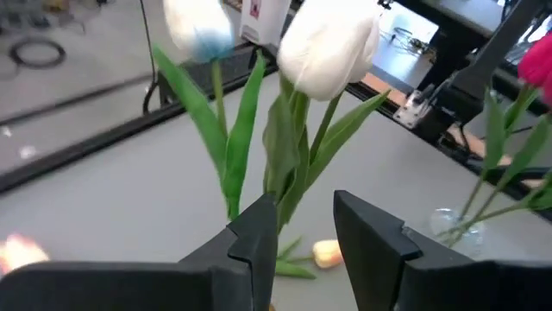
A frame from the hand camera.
Q1. How much further along its pointing direction must the tool tip go to reach the level of the long leaf seen at [340, 132]?
1) 3 cm
2) 6 cm
A1. 2)

Q2. I need the approach-axis distance from the fingertips to the white tulip seen at [198, 21].
1) 15 cm
2) 7 cm
A2. 2)

Q3. For alignment with the long leaf seen at [340, 132], would you move the gripper left or right?
1) right
2) left
A3. 1)

Q4. tool tip to the broad green leaf seen at [194, 102], distance please
1) 10 cm
2) 21 cm
A4. 1)

Q5. How big is the sideways gap from the hand to the white tulip seen at [198, 21], and which way?
1) 5 cm right
2) 5 cm left
A5. 2)

